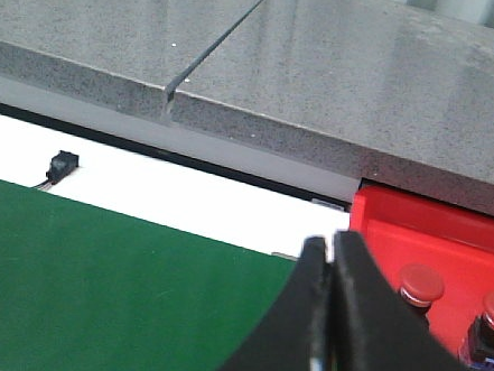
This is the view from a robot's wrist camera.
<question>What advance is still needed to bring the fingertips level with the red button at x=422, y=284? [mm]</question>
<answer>280 millimeters</answer>
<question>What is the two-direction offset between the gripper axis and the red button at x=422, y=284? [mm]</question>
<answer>72 millimeters to the right, 207 millimeters down</answer>
